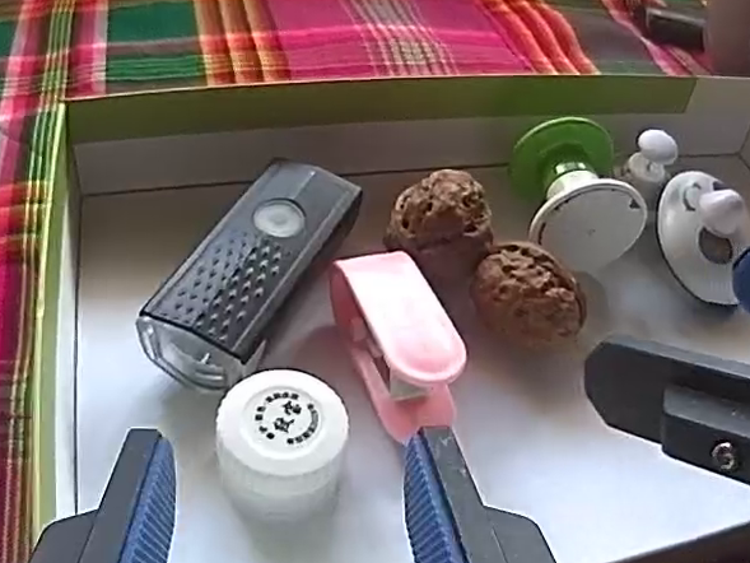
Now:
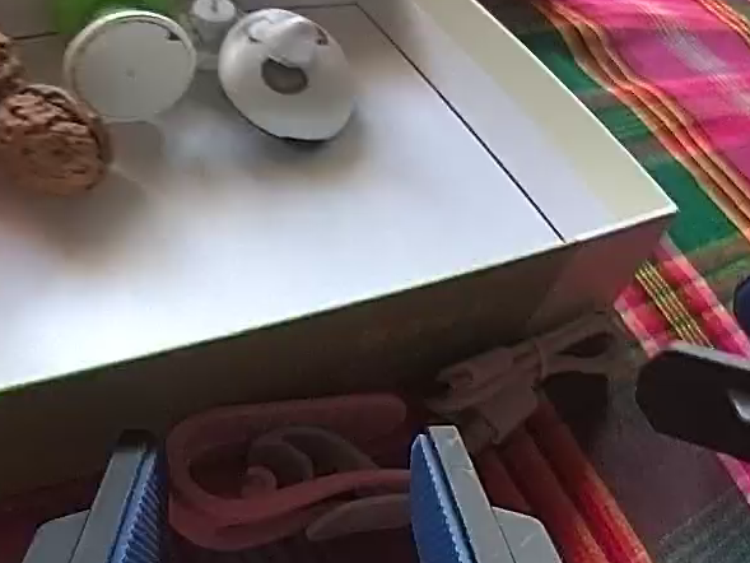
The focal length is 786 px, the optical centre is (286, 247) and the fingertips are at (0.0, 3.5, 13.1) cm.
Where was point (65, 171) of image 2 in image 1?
[553, 333]
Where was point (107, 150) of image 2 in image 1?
[584, 313]
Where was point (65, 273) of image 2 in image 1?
[544, 427]
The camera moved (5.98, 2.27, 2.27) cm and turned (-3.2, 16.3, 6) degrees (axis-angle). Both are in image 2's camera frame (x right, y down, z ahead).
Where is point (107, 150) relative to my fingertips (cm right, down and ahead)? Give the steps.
Same point in image 1: (584, 313)
Lens distortion: too large to triangulate
Depth ≈ 17.3 cm
Right of the camera = (x - centre x) · depth / focal length = (107 - 286) · 17.3 / 786 = -3.9 cm
Down from the camera = (y - centre y) · depth / focal length = (150 - 247) · 17.3 / 786 = -2.1 cm
Offset = (right, down, depth) - fingertips = (-3.9, -2.1, 17.3) - (0.0, 3.5, 13.1) = (-3.9, -5.6, 4.2) cm
If I closed now, would that point be between the fingertips? no
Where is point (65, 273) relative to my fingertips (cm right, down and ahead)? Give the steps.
Same point in image 1: (544, 427)
Lens distortion: too large to triangulate
Depth ≈ 16.6 cm
Right of the camera = (x - centre x) · depth / focal length = (65 - 286) · 16.6 / 786 = -4.7 cm
Down from the camera = (y - centre y) · depth / focal length = (273 - 247) · 16.6 / 786 = 0.5 cm
Offset = (right, down, depth) - fingertips = (-4.7, 0.5, 16.6) - (0.0, 3.5, 13.1) = (-4.7, -3.0, 3.5) cm
If I closed now, would that point be between the fingertips? no
